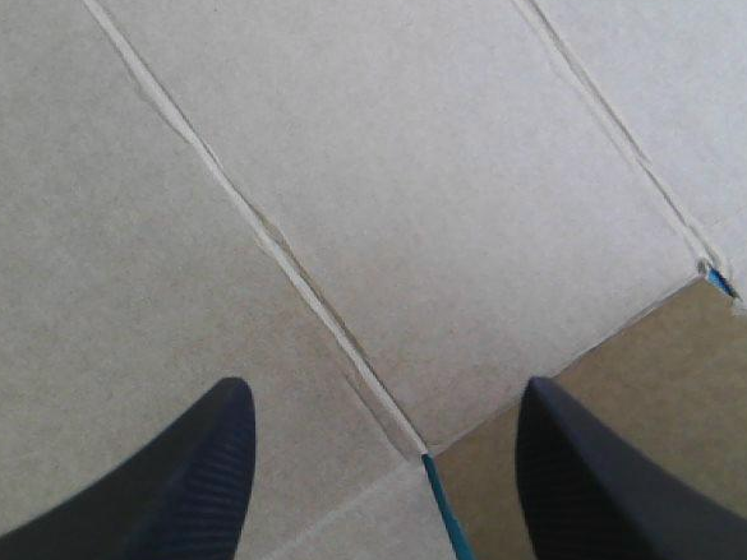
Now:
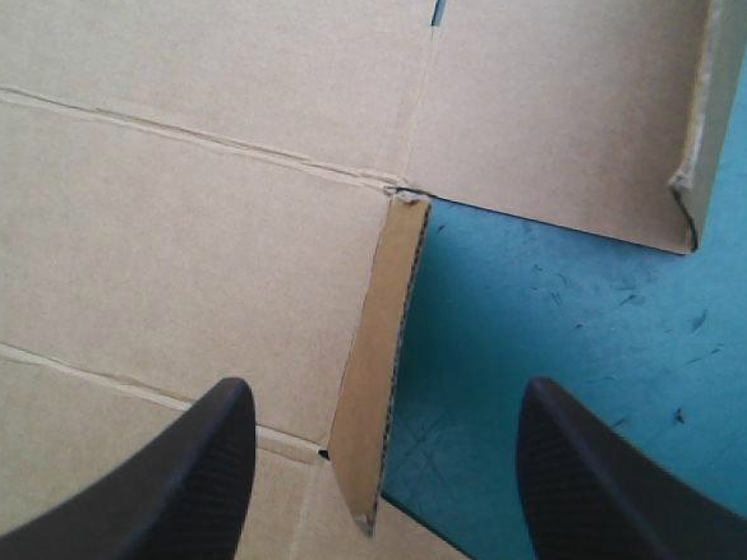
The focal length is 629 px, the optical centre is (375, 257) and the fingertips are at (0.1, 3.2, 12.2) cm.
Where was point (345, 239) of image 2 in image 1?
[616, 278]
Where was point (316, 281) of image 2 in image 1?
[550, 293]
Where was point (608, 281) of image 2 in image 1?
out of view
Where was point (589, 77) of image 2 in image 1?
out of view
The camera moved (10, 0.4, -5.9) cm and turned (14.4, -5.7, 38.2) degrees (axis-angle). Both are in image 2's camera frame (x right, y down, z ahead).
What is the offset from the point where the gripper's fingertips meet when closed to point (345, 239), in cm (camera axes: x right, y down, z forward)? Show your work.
Match in image 1: (616, 278)
Lens distortion: small
Without the rotation = (616, 278) rotated by (-14.4, 5.7, -38.2) degrees = (699, 247)
Disparity in x = 699 − 345 = 354 px
Pixels from centre = 699 − 375 = 324 px
Depth = (focal length × move right − pixels from centre × move ahead) / disparity = (629 × 10 − 324 × (-5.9)) / 354 = (6290 − (-1911.6)) / 354 = 8201.6 / 354 = 23.2 cm
Right of the camera = (x − centre x) × depth / focal length = (345 − 375) × 23.2 / 629 = -1.1 cm
Down from the camera = (y − centre y) × depth / focal length = (239 − 257) × 23.2 / 629 = -0.7 cm
From the fingertips = (right, down, depth) − fingertips = (-1.1, -0.7, 23.2) − (0.1, 3.2, 12.2) = (-1.2, -3.9, 11.0) cm
Is that point where the fingertips would close? no
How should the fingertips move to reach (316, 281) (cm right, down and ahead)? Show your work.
Match in image 1: (550, 293)
Lens distortion: small
Without the rotation = (550, 293) rotated by (-14.4, 5.7, -38.2) degrees = (656, 303)
Disparity in x = 656 − 316 = 340 px
Pixels from centre = 656 − 375 = 281 px
Depth = (focal length × move right − pixels from centre × move ahead) / disparity = (629 × 10 − 281 × (-5.9)) / 340 = (6290 − (-1657.9)) / 340 = 7947.9 / 340 = 23.4 cm
Right of the camera = (x − centre x) × depth / focal length = (316 − 375) × 23.4 / 629 = -2.2 cm
Down from the camera = (y − centre y) × depth / focal length = (281 − 257) × 23.4 / 629 = 0.9 cm
From the fingertips = (right, down, depth) − fingertips = (-2.2, 0.9, 23.4) − (0.1, 3.2, 12.2) = (-2.3, -2.3, 11.2) cm
Is that point where the fingertips would close? no
